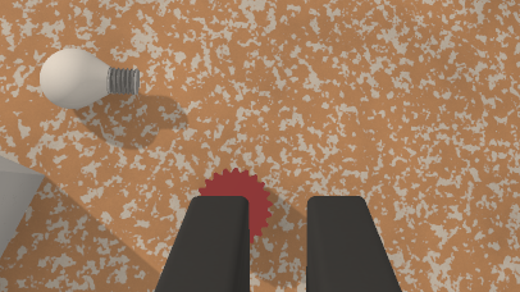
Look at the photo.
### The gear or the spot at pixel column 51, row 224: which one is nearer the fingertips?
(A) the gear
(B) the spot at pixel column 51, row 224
A

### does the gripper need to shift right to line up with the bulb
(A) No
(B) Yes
A

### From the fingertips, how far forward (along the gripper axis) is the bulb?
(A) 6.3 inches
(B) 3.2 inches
A

